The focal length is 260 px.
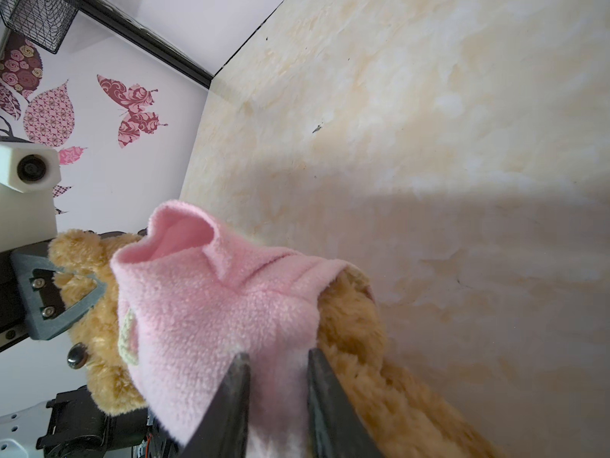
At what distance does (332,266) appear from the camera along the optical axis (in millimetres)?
126

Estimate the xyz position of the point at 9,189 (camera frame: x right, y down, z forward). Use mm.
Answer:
(-219, -27, 166)

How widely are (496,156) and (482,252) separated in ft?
0.18

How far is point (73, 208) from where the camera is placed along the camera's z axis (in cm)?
58.2

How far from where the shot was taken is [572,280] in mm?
136

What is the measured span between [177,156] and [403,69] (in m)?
0.70

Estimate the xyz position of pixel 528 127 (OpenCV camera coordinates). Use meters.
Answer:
(0.127, -0.055, 0.160)

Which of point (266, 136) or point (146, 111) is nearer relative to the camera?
point (266, 136)

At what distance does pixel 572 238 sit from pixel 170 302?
0.616 ft

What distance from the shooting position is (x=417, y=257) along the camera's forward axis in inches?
7.39

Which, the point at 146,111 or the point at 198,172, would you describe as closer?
the point at 198,172

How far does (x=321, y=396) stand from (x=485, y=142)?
17.5 cm

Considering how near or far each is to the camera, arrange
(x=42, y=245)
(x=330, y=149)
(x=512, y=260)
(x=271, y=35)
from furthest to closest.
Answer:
(x=271, y=35) > (x=330, y=149) > (x=42, y=245) > (x=512, y=260)

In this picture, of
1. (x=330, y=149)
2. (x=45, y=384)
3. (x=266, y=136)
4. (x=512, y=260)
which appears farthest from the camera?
(x=45, y=384)

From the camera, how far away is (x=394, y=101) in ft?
0.76

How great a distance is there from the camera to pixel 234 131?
1.631 feet

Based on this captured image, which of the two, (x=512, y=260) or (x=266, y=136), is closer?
(x=512, y=260)

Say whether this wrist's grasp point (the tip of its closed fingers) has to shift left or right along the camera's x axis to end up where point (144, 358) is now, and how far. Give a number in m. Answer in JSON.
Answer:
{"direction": "left", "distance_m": 0.053}

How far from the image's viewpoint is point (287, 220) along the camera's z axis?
0.30 meters

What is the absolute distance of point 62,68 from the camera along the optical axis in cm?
54.9

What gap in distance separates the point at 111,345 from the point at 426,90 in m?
0.29

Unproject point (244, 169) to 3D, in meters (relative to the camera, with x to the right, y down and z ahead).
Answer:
(-0.105, -0.096, 0.422)

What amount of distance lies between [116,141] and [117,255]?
2.345ft

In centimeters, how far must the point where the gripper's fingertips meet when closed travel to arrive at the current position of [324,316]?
3.1

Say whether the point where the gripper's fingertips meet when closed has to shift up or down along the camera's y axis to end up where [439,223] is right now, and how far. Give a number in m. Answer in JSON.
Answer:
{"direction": "up", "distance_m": 0.050}

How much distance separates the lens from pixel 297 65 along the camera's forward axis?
37.2 cm

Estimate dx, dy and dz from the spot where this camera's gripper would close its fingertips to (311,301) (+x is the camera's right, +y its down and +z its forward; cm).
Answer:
(1.4, -1.9, 0.9)
